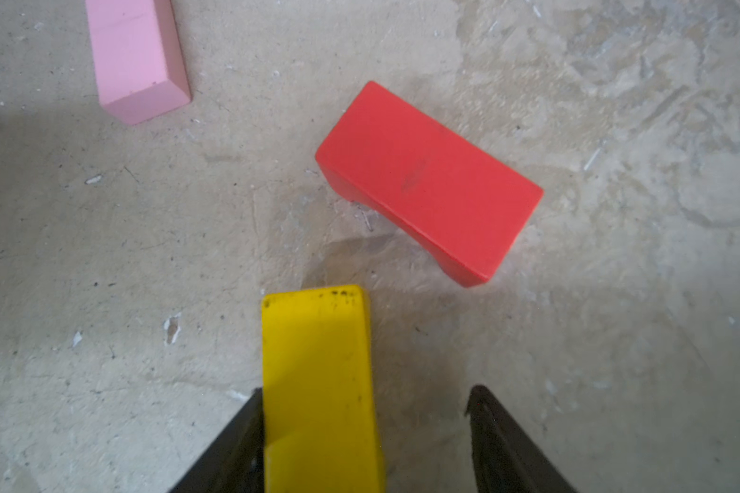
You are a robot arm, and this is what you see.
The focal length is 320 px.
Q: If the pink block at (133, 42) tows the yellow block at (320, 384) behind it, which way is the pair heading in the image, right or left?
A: left
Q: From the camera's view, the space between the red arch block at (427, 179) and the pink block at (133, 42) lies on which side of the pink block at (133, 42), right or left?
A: right
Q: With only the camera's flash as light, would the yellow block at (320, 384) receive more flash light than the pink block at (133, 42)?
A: yes
